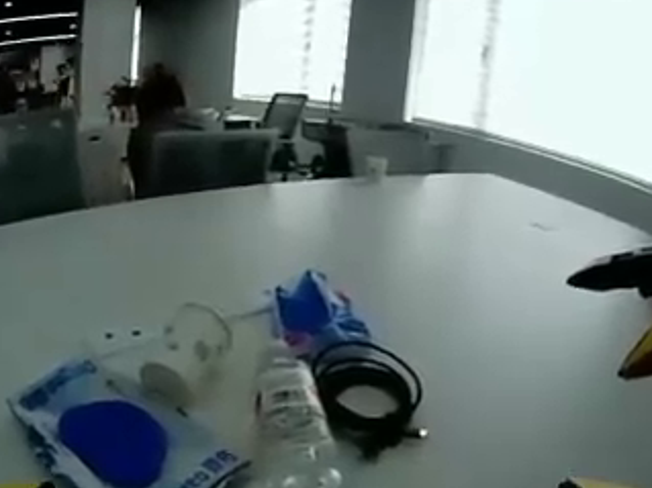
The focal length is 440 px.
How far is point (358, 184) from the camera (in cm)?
132.3
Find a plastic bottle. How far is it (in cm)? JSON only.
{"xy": [299, 454], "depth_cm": 30.3}
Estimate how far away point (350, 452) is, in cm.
35.9
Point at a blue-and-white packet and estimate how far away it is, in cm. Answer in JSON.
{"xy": [199, 468], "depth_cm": 30.1}
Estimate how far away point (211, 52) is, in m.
4.99
